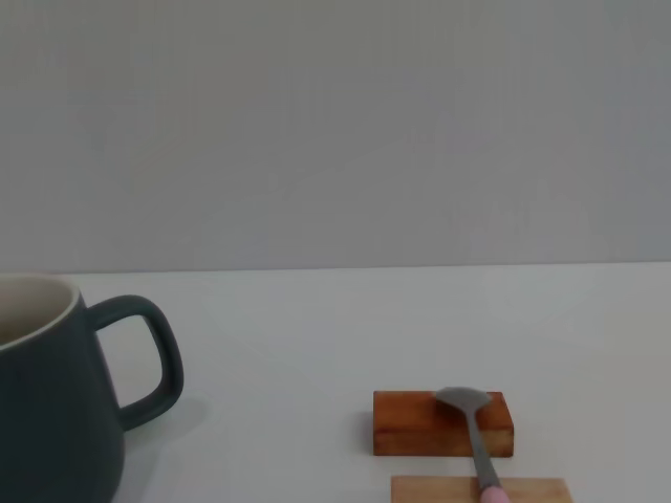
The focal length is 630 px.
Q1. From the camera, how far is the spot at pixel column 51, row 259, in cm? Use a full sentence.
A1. The spot at pixel column 51, row 259 is at a depth of 50.2 cm.

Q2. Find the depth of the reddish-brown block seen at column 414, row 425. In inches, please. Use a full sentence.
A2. Looking through the camera, the reddish-brown block seen at column 414, row 425 is about 11.0 in away.

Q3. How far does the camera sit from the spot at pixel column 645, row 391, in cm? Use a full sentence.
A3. Relative to the camera, the spot at pixel column 645, row 391 sits at a depth of 32.6 cm.

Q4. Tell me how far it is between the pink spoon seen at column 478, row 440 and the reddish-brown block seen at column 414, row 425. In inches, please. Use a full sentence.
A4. Measured point to point, the pink spoon seen at column 478, row 440 and the reddish-brown block seen at column 414, row 425 are 1.1 in apart.

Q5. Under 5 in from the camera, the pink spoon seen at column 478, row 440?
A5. no

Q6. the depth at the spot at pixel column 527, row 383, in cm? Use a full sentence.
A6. The range from the camera to the spot at pixel column 527, row 383 is 33.6 cm.

